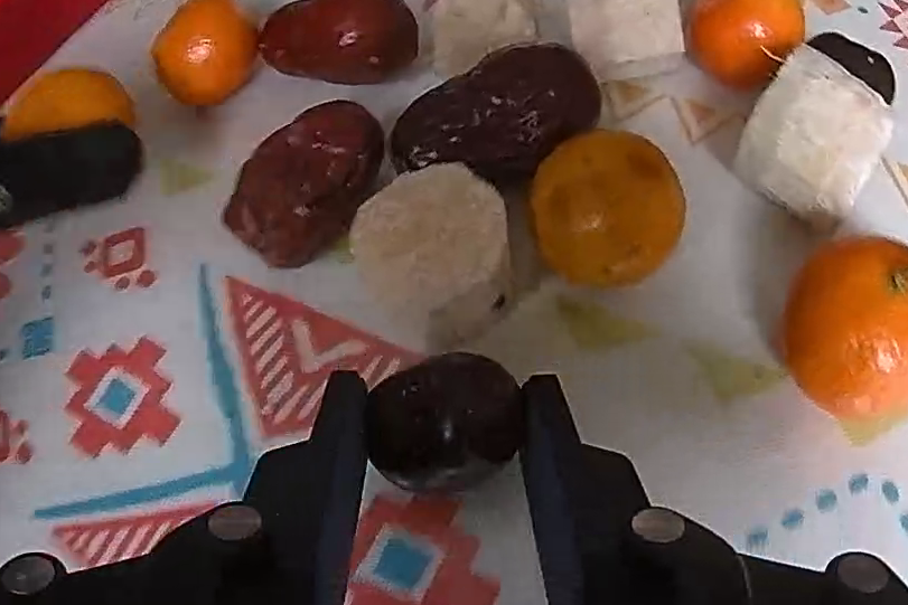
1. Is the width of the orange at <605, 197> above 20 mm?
yes
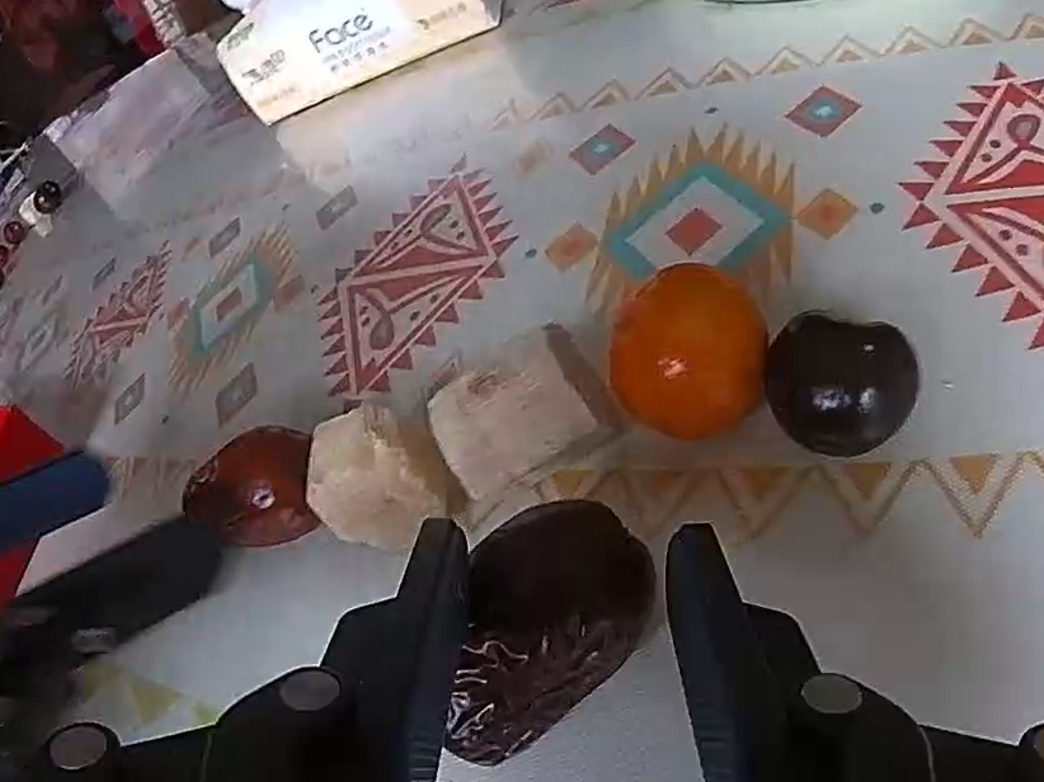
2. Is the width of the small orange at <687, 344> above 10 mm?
yes
